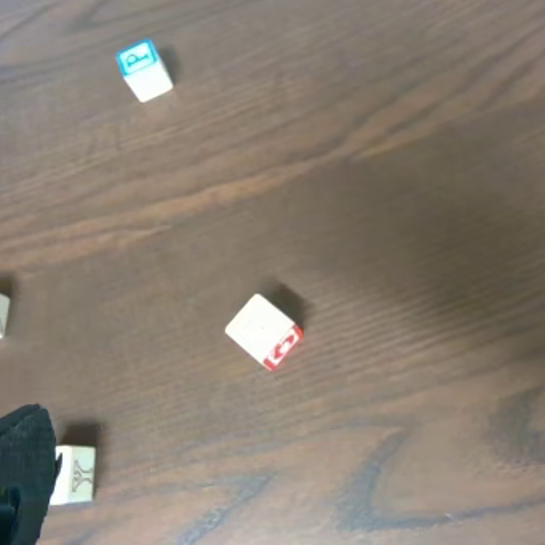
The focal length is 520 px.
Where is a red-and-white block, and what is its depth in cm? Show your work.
Position in the image: (262, 330)
Edge pixels: (240, 310), (288, 352)
Apparent span = √((288 − 240)² + (352 − 310)²) = 64 px
True span ≈ 3.8 cm
Distance from the camera = focal length × true span ÷ apparent span = 520 × 3.8 ÷ 64 = 30.9 cm
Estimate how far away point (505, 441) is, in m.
0.28
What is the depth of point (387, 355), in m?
0.31
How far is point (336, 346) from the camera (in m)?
0.32
